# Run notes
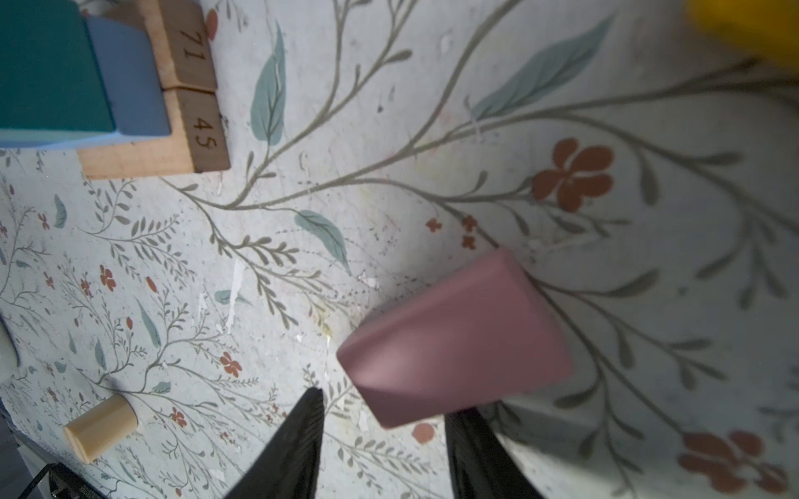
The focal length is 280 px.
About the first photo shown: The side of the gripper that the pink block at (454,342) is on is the right.
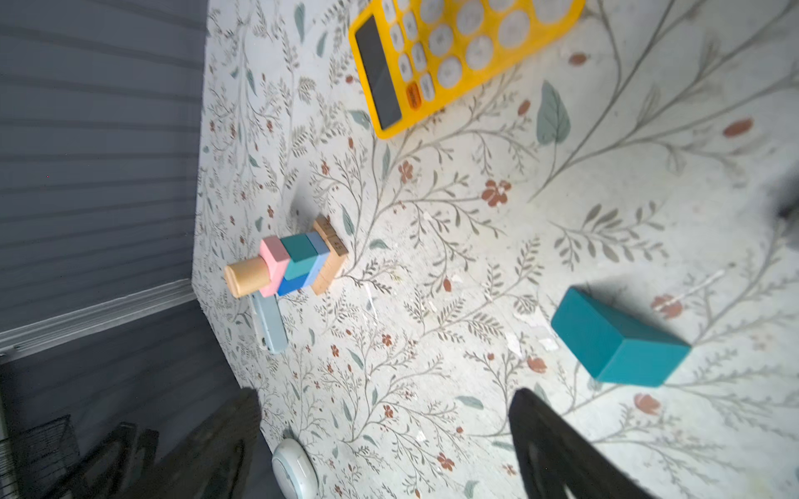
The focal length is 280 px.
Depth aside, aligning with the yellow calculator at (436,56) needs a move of 0.04 meters right and 0.11 meters up.
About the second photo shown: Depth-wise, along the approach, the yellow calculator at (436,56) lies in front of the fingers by 0.15 meters.
